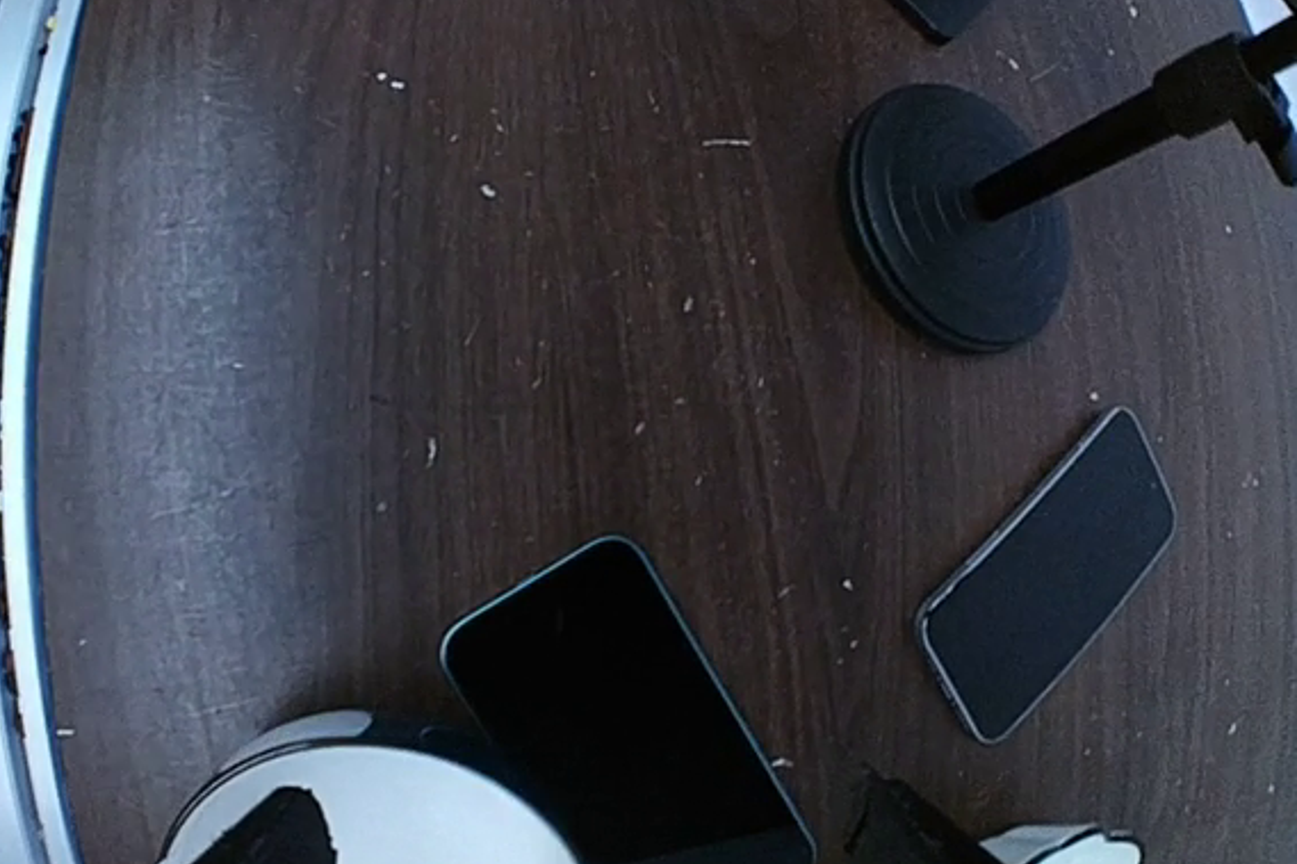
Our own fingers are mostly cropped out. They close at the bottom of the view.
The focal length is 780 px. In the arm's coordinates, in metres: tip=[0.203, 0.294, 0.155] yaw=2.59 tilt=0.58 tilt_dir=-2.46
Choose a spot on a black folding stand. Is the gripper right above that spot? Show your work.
Black folding stand: pixel (956, 224)
Where the gripper would land: (492, 661)
Gap right in the picture ≈ 0.167 m
Gap up in the picture ≈ 0.146 m
Picture right, in the arm's axes = (cos(yaw), sin(yaw)) = (cos(2.59), sin(2.59)) = (-0.852, 0.524)
Picture up, in the arm's axes = (-sin(yaw), cos(yaw)) = (-0.524, -0.852)
Move = gap right · picture right + gap up · picture up = 0.167 · (-0.852, 0.524) + 0.146 · (-0.524, -0.852) = (-0.219, -0.037) m
Goal = tip + move = (0.203, 0.294) + (-0.219, -0.037) = (-0.016, 0.257) m
Length of the move = √((-0.219)² + (-0.037)²) = 0.222 m
Lined up (within 0.02 m)? 0.222 ≥ 0.02, so no
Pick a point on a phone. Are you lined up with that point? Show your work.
Phone: pixel (580, 669)
Where the gripper would land: (492, 661)
Gap right in the picture ≈ 0.027 m
Gap up in the picture ≈ -0.003 m
Picture right, in the arm's axes = (cos(yaw), sin(yaw)) = (cos(2.59), sin(2.59)) = (-0.852, 0.524)
Picture up, in the arm's axes = (-sin(yaw), cos(yaw)) = (-0.524, -0.852)
Move = gap right · picture right + gap up · picture up = 0.027 · (-0.852, 0.524) + (-0.003) · (-0.524, -0.852) = (-0.021, 0.017) m
Goal = tip + move = (0.203, 0.294) + (-0.021, 0.017) = (0.182, 0.311) m
Length of the move = √((-0.021)² + 0.017²) = 0.027 m
Lined up (within 0.02 m)? 0.027 ≥ 0.02, so no
